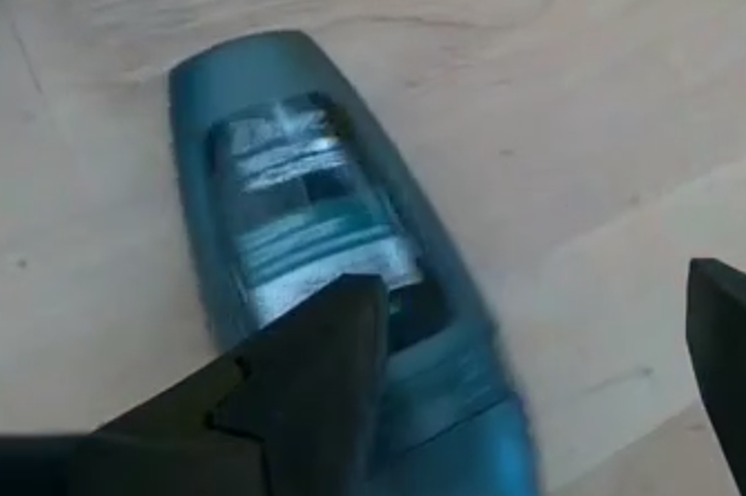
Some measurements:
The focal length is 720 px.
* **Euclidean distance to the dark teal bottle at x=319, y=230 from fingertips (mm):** 37
